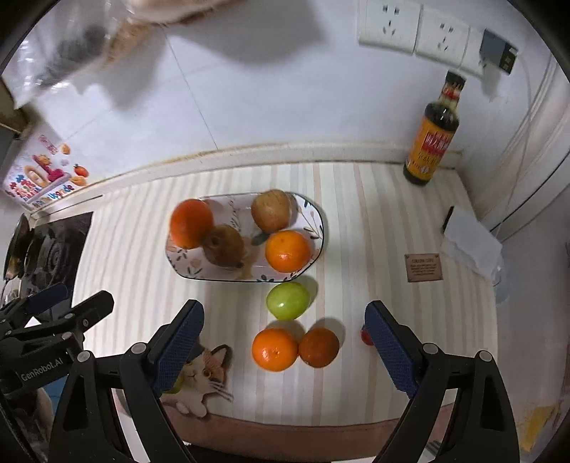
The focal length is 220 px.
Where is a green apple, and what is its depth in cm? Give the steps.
Pixel: (288, 299)
Edges: (273, 315), (302, 285)
Span in pixels = √((302 − 273)² + (315 − 285)²) = 42 px
True span ≈ 5.6 cm
Distance from the camera = focal length × true span ÷ span in pixels = 220 × 5.6 ÷ 42 = 29.3 cm
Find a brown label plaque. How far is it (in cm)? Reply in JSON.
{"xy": [422, 267], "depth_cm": 31.8}
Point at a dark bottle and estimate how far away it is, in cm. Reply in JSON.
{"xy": [440, 121], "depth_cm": 23.8}
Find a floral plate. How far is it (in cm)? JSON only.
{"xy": [232, 209], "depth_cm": 39.2}
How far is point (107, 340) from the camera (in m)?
0.325
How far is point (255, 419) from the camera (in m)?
0.255
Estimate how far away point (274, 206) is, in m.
0.319
